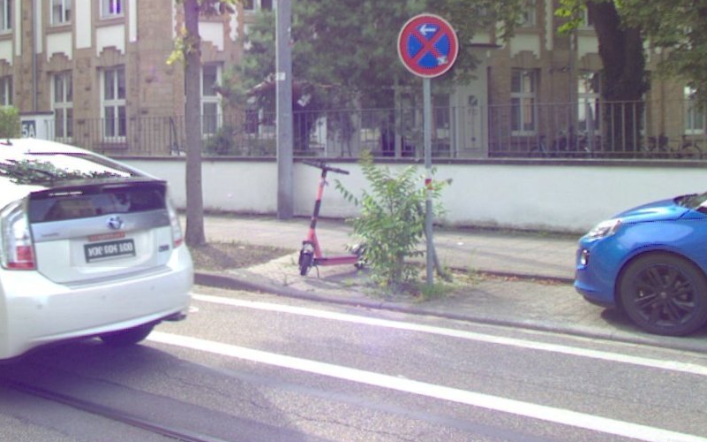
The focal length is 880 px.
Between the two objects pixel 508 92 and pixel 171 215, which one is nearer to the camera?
pixel 171 215

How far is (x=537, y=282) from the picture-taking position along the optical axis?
9723 millimetres

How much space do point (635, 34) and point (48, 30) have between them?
16977 millimetres

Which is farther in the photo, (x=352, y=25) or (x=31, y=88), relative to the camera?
(x=31, y=88)

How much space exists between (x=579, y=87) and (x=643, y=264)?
85.4 feet

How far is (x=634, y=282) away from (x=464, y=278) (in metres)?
2.50

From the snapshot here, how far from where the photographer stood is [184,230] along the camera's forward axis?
4362mm

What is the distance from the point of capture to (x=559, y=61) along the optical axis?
3178 cm

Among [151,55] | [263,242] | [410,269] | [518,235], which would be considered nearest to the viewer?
[263,242]

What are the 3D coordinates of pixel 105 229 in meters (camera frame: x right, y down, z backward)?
(-1.20, 0.05, -4.19)

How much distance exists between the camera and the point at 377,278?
9.64 meters

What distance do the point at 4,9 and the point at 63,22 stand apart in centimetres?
318

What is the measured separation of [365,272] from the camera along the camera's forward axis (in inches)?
354

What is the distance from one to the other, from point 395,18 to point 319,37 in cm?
182

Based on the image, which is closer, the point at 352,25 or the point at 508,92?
the point at 352,25

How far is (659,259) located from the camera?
24.0 ft

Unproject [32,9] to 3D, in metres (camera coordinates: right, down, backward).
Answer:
(-10.42, -6.65, -27.01)

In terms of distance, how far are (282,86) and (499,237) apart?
674cm

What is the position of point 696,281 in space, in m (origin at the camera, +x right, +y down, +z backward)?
(2.49, 0.41, -7.25)

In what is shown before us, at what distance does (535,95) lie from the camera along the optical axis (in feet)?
104

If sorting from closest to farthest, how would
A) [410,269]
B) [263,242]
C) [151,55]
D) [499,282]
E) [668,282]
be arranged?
1. [263,242]
2. [668,282]
3. [410,269]
4. [499,282]
5. [151,55]

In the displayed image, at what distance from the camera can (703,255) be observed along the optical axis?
710 cm

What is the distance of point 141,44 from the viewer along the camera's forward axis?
80.3 feet
